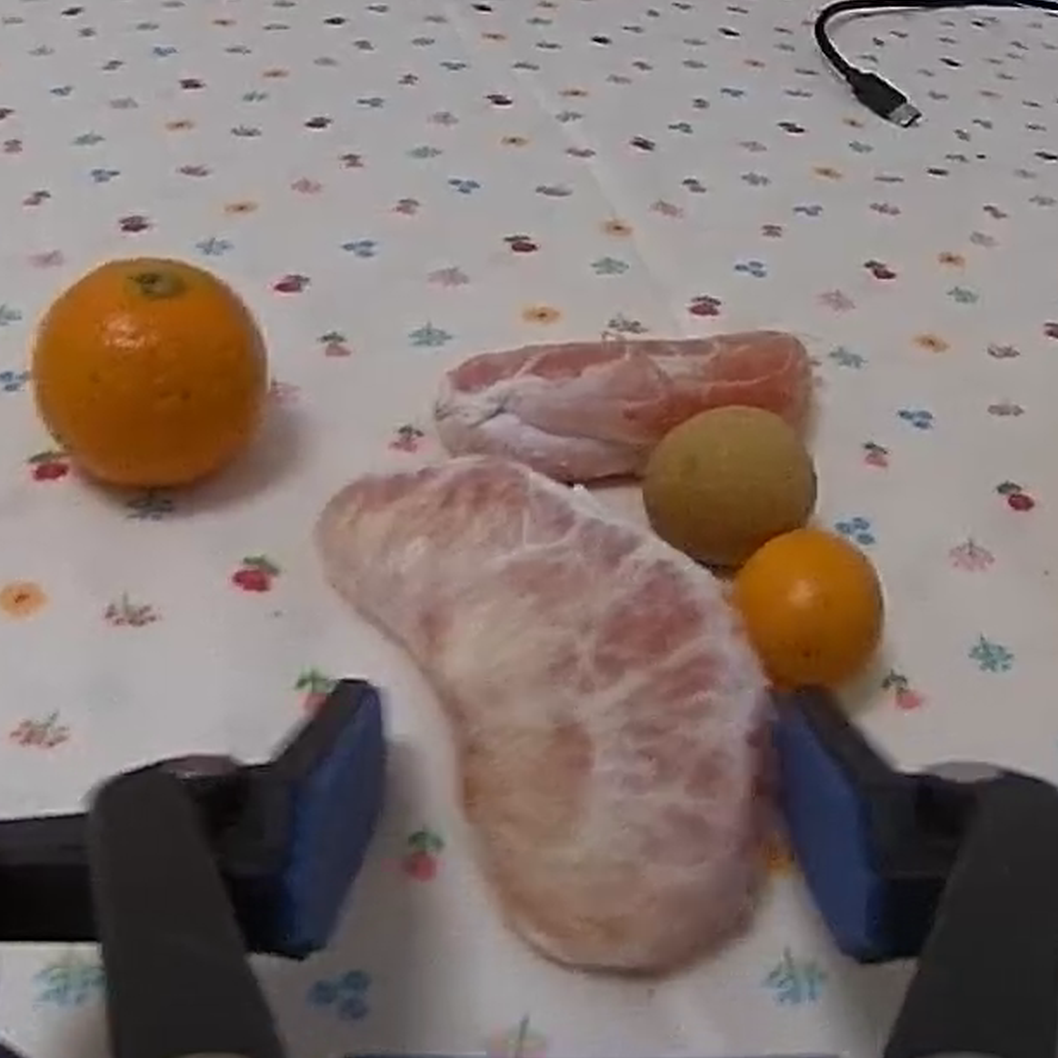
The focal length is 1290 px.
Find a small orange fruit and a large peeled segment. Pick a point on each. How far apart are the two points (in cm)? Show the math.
Small orange fruit: pixel (147, 367), depth ≈ 18.8 cm
Large peeled segment: pixel (597, 678), depth ≈ 15.9 cm
Difference in the image plane ≈ 7.9 cm
Depth difference = 18.8 - 15.9 = 2.9 cm
Straight-line distance = √(difference in the image plane² + depth difference²) = √(7.9² + 2.9²) = 8.4 cm
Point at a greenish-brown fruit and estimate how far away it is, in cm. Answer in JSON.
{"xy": [731, 483], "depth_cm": 19.9}
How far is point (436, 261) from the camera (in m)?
0.278
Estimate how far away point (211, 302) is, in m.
0.197
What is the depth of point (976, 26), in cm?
51.1
